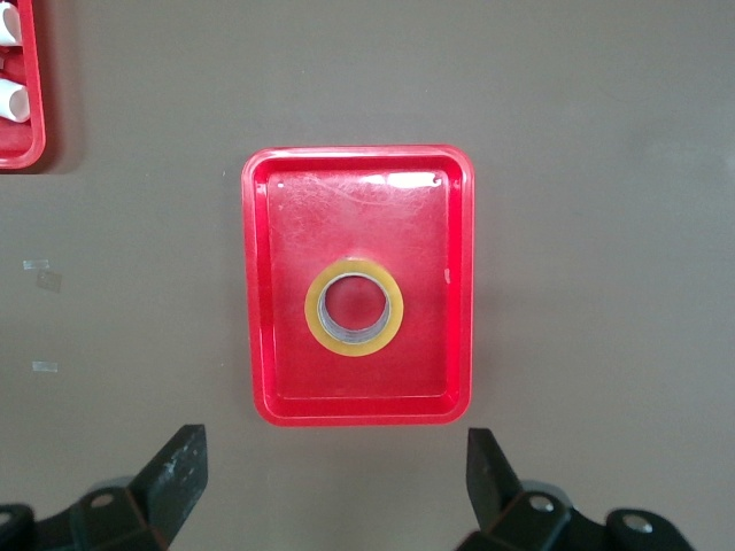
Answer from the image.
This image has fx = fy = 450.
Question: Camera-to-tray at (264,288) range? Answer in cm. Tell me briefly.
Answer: 53.4 centimetres or so.

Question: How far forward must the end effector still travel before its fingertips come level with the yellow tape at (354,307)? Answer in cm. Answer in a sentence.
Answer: That'd be 39.0 centimetres.

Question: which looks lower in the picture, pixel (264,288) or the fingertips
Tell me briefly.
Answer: In the picture, the fingertips appear lower than pixel (264,288).

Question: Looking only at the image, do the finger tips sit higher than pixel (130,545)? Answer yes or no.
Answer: Yes.

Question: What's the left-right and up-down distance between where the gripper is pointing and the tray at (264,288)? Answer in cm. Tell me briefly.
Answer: About 11.3 centimetres to the left and 0.3 centimetres up.

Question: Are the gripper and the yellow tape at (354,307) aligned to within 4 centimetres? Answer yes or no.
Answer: Yes.

